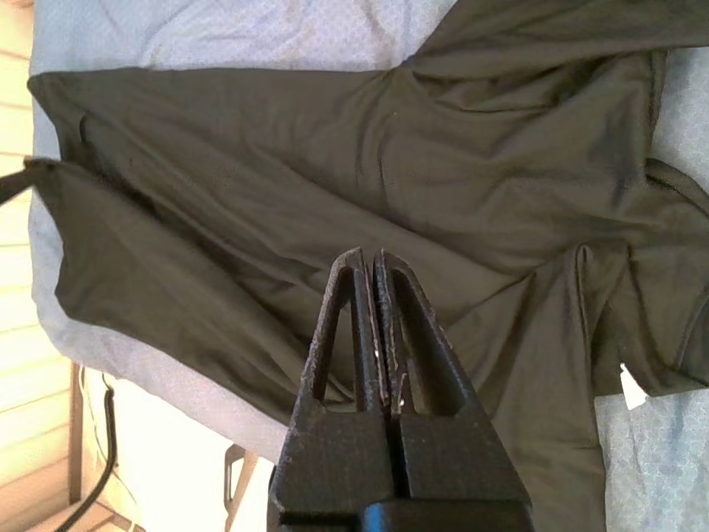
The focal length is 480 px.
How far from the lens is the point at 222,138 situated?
0.450 meters

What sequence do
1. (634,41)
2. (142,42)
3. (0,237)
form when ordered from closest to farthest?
1. (634,41)
2. (142,42)
3. (0,237)

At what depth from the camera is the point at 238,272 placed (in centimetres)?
45.7

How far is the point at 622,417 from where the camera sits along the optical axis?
1.110ft

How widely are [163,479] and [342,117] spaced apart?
56.43 inches

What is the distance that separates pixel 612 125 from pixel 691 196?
0.064 meters

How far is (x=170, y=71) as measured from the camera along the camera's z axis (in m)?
0.467

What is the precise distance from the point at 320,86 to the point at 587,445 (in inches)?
13.66

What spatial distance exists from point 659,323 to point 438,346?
27.9cm

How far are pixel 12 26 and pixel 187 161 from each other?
1.110 meters

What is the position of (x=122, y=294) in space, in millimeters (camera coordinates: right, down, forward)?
(-268, 33, 530)

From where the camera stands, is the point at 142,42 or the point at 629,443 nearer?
the point at 629,443

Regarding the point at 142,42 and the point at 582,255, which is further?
the point at 142,42

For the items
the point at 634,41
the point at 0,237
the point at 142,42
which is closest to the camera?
the point at 634,41

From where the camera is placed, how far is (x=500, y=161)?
1.128 ft

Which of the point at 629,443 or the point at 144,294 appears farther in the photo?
the point at 144,294

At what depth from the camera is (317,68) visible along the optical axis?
0.415 meters

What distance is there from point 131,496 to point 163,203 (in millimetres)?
1431

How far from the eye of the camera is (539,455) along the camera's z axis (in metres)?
0.351

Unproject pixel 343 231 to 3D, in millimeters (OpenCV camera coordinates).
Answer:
(-11, -29, 401)

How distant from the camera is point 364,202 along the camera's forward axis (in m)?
0.397

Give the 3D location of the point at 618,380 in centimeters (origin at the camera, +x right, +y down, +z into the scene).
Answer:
(17.4, 7.6, 32.0)

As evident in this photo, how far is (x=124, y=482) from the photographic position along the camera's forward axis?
5.021 feet
